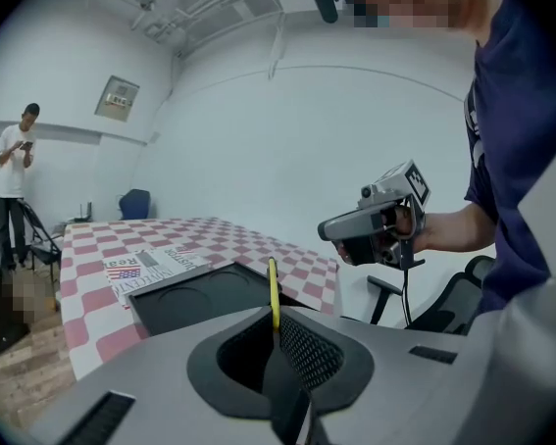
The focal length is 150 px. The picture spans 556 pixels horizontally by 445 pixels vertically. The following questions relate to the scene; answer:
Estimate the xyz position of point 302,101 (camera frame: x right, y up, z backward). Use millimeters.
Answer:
(176, 874, -903)

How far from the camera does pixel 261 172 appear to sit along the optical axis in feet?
3.399

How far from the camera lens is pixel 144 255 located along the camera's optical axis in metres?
0.319

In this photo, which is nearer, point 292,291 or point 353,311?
point 292,291

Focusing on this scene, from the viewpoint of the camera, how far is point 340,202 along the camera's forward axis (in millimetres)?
855

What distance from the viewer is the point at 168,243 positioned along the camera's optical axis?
50.2 centimetres

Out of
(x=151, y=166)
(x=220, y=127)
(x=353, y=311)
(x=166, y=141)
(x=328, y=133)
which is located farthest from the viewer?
(x=151, y=166)

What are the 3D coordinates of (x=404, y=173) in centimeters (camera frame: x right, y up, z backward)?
(17.3, 6.9, -16.4)

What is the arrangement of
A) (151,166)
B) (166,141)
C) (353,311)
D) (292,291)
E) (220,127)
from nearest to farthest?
1. (292,291)
2. (353,311)
3. (220,127)
4. (166,141)
5. (151,166)

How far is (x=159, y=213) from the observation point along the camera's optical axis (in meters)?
1.568

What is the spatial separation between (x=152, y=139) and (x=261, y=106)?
1786 millimetres

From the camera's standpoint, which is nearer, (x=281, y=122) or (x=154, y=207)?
(x=281, y=122)

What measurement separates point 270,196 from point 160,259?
787 millimetres

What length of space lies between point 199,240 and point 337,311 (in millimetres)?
900

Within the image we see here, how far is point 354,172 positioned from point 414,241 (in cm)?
77.1

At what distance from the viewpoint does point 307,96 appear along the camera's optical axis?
2.914 ft

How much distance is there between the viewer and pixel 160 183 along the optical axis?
1538 millimetres

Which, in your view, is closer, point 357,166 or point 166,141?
point 357,166

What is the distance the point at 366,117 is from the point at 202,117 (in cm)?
146.4

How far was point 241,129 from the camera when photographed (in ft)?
3.558

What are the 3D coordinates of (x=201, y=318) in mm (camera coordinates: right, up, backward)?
(-110, -136, -173)

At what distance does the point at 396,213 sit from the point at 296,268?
0.482 metres

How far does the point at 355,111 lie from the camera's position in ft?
2.577
